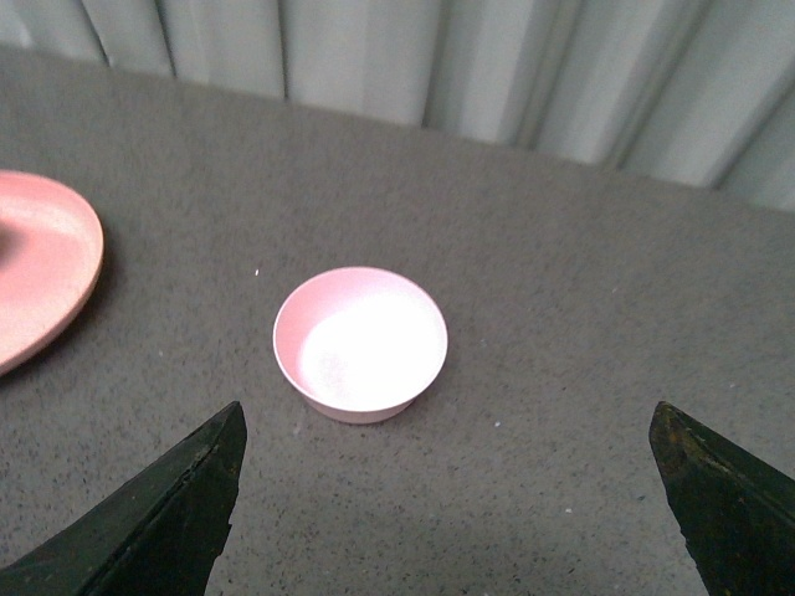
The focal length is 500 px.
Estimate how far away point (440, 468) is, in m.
0.335
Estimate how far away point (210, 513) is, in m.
0.085
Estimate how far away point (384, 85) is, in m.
0.569
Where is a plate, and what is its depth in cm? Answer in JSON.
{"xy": [51, 230], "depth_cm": 42.8}
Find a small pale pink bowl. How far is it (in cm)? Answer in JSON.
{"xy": [360, 334], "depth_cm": 39.3}
